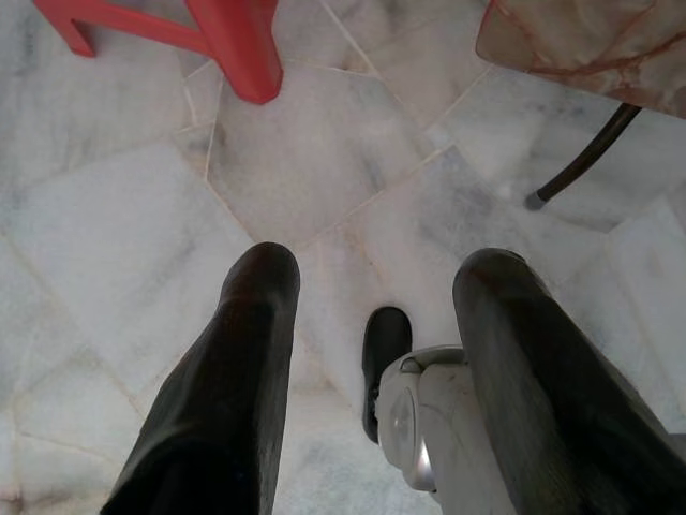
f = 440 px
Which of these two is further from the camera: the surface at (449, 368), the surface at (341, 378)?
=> the surface at (341, 378)
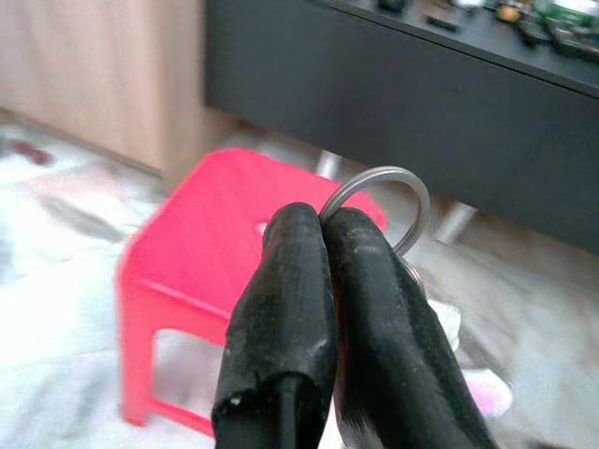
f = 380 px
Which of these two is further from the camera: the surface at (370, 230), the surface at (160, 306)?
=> the surface at (160, 306)
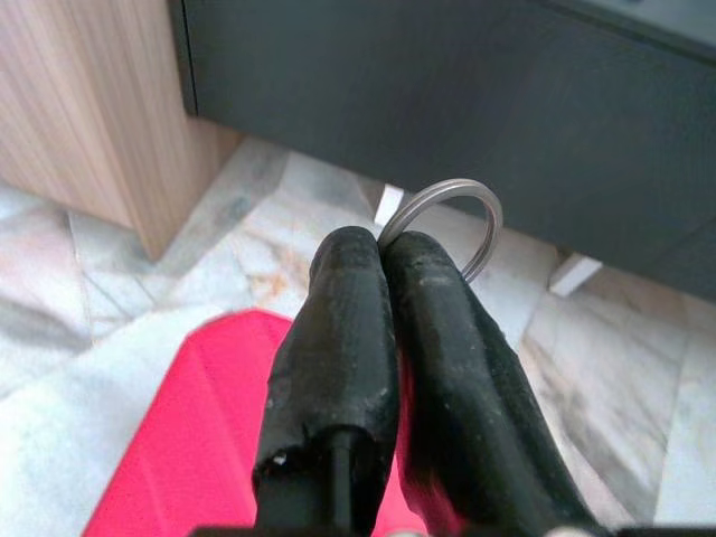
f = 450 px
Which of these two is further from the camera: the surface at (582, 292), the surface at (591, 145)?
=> the surface at (582, 292)
